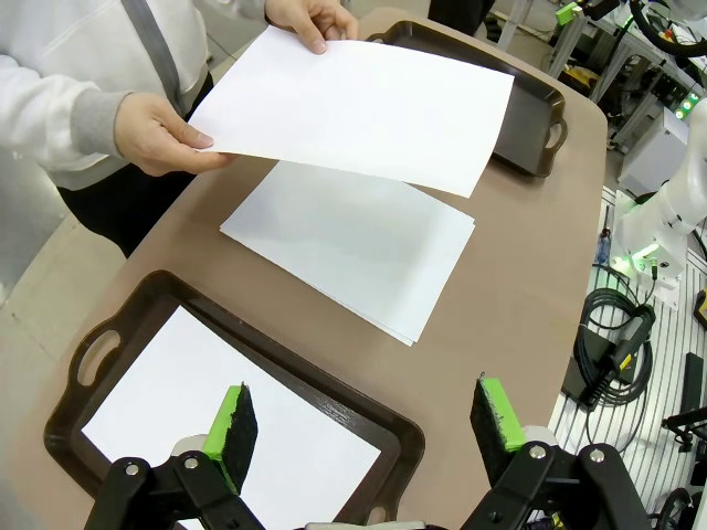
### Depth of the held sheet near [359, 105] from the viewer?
That's 14.5in.

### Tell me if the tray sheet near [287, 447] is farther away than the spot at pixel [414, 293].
No

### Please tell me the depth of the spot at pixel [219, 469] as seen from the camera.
Roughly 4.2in.

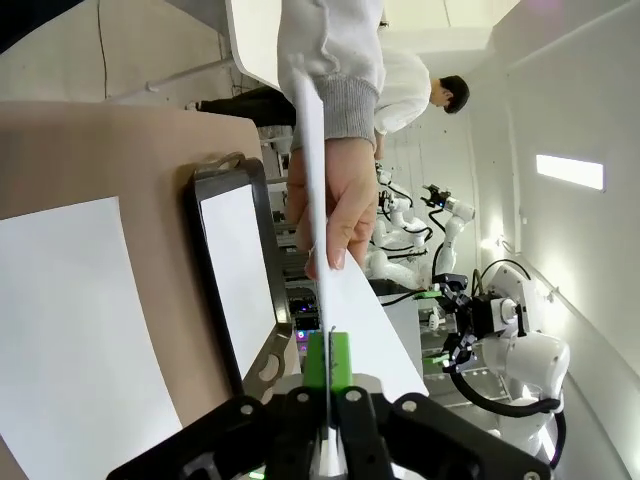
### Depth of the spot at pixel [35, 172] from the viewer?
That's 8.7in.

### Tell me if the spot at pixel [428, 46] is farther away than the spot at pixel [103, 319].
Yes

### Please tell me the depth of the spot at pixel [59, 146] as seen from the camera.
Roughly 9.7in.

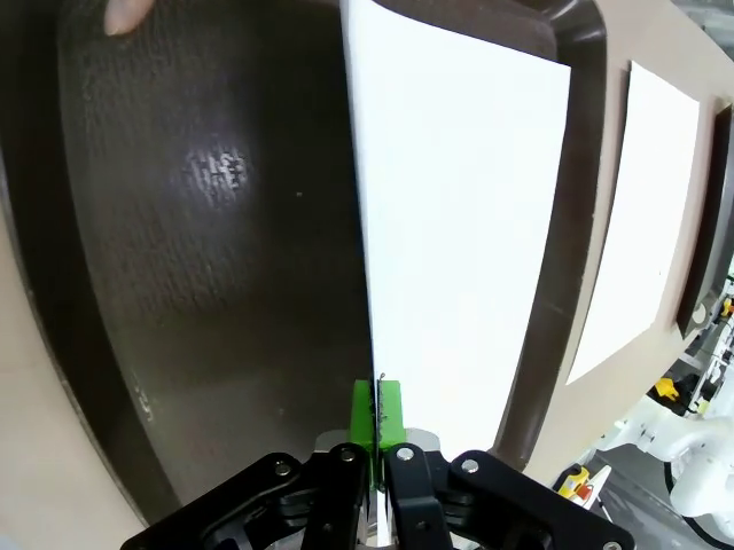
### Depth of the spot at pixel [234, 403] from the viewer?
That's 7.2in.

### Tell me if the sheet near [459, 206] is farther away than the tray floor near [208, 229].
Yes

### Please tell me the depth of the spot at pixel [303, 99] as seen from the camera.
Roughly 5.8in.

